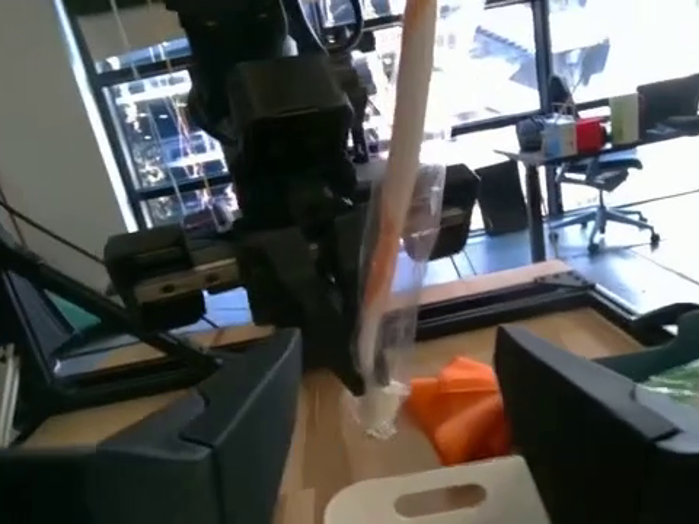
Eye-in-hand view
Operator: Where along the depth axis is the surface at column 510, row 32, counting from the camera? No need to be exact. Use a full sentence.
Robot: In camera coordinates, the surface at column 510, row 32 has a depth of 11ft.
Operator: distance from camera to the surface at column 651, row 267? No need to be exact. Use a full sentence.
Robot: Relative to the camera, the surface at column 651, row 267 sits at a depth of 9ft.
Operator: Can you tell how far the surface at column 182, row 149 is from the camera? No need to be exact. Use a full sentence.
Robot: By my estimate, the surface at column 182, row 149 is 11ft from the camera.
Operator: Where along the depth axis is the surface at column 9, row 176, counting from the camera? No need to be exact. Use a full sentence.
Robot: In this image, the depth of the surface at column 9, row 176 is roughly 11ft.
Operator: What's the camera depth reading for the surface at column 628, row 205? No need to be exact. Use a full sentence.
Robot: Seen from the camera, the surface at column 628, row 205 lies at a depth of 11ft.
Operator: Length of the straight line joining the surface at column 510, row 32 and the orange cloth at column 460, row 401? No need to be exact. Use a full sentence.
Robot: distance from the surface at column 510, row 32 to the orange cloth at column 460, row 401 is roughly 11ft
